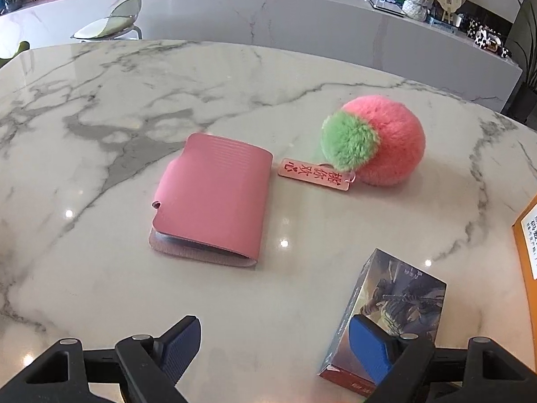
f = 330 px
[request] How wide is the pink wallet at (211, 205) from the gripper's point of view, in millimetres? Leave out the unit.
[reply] 77
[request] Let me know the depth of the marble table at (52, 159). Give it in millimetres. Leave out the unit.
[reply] 251
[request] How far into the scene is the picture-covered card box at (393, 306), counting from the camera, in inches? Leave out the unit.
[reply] 7
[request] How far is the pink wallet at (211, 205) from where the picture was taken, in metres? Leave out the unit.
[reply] 0.21
